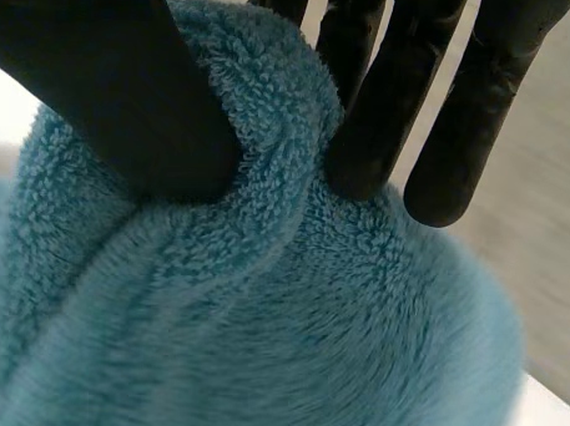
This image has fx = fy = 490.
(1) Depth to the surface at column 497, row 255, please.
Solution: 555 millimetres
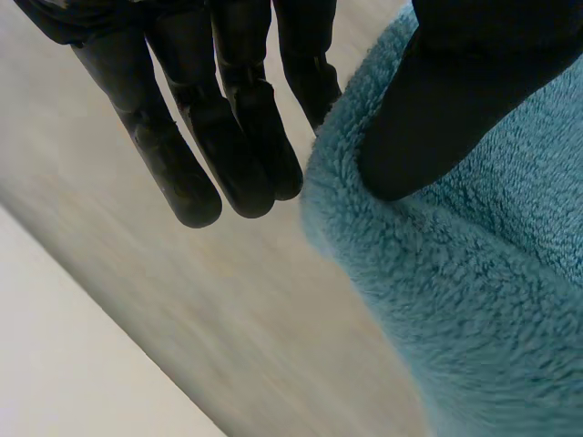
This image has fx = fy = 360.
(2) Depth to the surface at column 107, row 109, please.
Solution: 549 millimetres
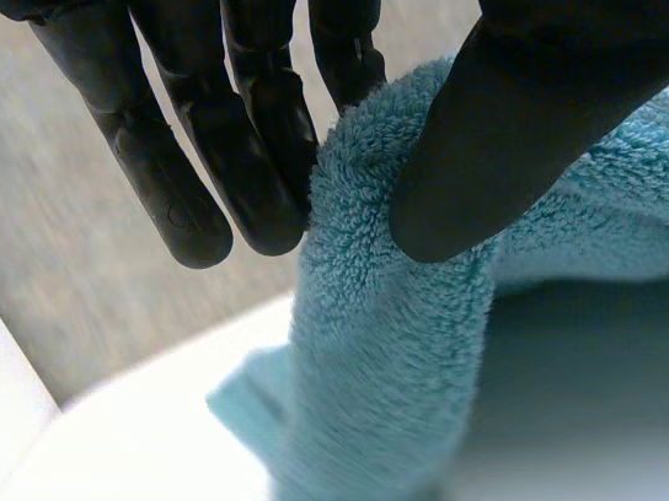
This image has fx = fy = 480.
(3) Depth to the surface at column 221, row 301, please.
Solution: 639 millimetres
